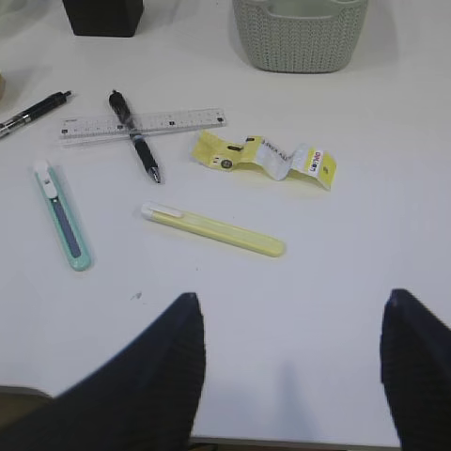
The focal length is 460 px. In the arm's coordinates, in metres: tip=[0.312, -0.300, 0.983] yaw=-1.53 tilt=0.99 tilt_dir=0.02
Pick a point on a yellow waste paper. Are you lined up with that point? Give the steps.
Yellow waste paper: pixel (214, 152)
Spot straight below the gripper: (277, 423)
Error right in the image ≈ -0.062 m
Error up in the image ≈ 0.248 m
Image right, in the arm's axes = (cos(yaw), sin(yaw)) = (cos(-1.53), sin(-1.53)) = (0.041, -0.999)
Image up, in the arm's axes = (-sin(yaw), cos(yaw)) = (0.999, 0.041)
Move = error right × image right + error up × image up = -0.062 × (0.041, -0.999) + 0.248 × (0.999, 0.041) = (0.245, 0.072) m
New position = tip + move = (0.312, -0.300) + (0.245, 0.072) = (0.557, -0.228) m
Length of the move = √(0.245² + 0.072²) = 0.255 m
Lined up (within 0.02 m)? 0.255 ≥ 0.02, so no
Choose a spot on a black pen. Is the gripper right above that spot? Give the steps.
Black pen: pixel (116, 99)
Spot straight below the gripper: (277, 423)
Error right in the image ≈ -0.169 m
Error up in the image ≈ 0.317 m
Image right, in the arm's axes = (cos(yaw), sin(yaw)) = (cos(-1.53), sin(-1.53)) = (0.041, -0.999)
Image up, in the arm's axes = (-sin(yaw), cos(yaw)) = (0.999, 0.041)
Move = error right × image right + error up × image up = -0.169 × (0.041, -0.999) + 0.317 × (0.999, 0.041) = (0.310, 0.182) m
New position = tip + move = (0.312, -0.300) + (0.310, 0.182) = (0.622, -0.118) m
Length of the move = √(0.310² + 0.182²) = 0.359 m
Lined up (within 0.02 m)? 0.359 ≥ 0.02, so no
